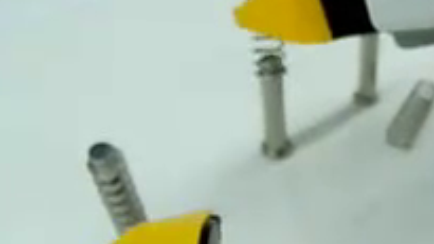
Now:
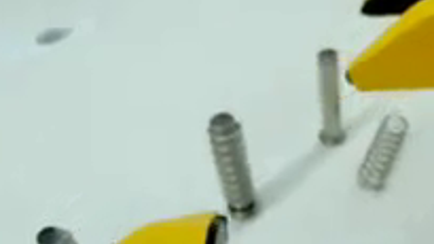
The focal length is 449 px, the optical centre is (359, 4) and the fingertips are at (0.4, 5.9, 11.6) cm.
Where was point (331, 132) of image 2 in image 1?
[365, 93]
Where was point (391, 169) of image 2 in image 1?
[419, 131]
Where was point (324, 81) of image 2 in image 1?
[365, 45]
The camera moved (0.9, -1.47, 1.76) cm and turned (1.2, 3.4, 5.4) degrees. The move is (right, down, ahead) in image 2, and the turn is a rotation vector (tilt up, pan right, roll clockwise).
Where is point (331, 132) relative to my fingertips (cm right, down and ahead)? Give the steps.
Match in image 1: (365, 93)
Lens distortion: too large to triangulate
Depth ≈ 25.1 cm
Right of the camera = (x - centre x) × depth / focal length = (331 - 359) × 25.1 / 449 = -1.6 cm
Down from the camera = (y - centre y) × depth / focal length = (132 - 4) × 25.1 / 449 = 7.2 cm
From the fingertips = (right, down, depth) - fingertips = (-1.6, 7.2, 25.1) - (0.4, 5.9, 11.6) = (-2.0, 1.3, 13.5) cm
Between the fingers? no
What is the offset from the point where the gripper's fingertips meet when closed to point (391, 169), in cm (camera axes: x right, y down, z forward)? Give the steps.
Match in image 1: (419, 131)
Lens distortion: too large to triangulate
Depth ≈ 23.1 cm
Right of the camera ≈ 1.7 cm
Down from the camera ≈ 8.9 cm
From the fingertips = (right, down, depth) - fingertips = (1.7, 8.9, 23.1) - (0.4, 5.9, 11.6) = (1.3, 3.0, 11.5) cm
Between the fingers? no
